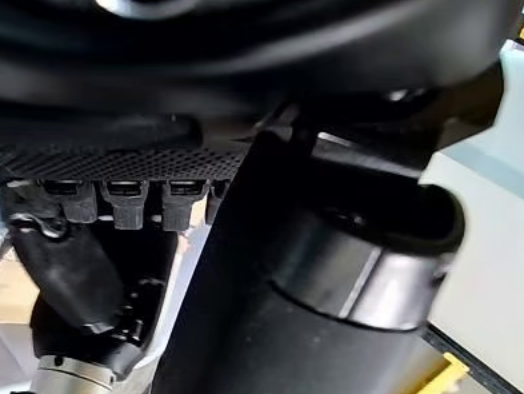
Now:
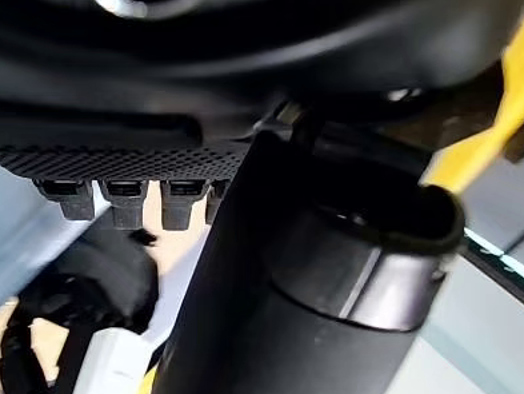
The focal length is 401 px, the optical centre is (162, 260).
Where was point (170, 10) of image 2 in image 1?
on the gripper
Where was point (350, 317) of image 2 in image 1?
on the gripper
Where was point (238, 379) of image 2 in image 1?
on the gripper
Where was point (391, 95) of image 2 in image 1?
on the gripper
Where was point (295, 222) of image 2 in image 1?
on the gripper
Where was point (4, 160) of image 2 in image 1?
on the gripper
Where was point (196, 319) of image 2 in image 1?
on the gripper
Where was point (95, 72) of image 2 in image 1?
on the gripper
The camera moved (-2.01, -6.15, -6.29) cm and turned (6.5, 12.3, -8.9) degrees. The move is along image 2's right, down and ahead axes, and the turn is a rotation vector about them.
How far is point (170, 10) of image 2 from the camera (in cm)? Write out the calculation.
In image 1: it moves with the camera, so can't triangulate
Depth: about 4.6 cm
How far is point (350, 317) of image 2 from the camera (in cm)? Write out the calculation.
In image 1: it moves with the camera, so can't triangulate
Depth: about 5.4 cm
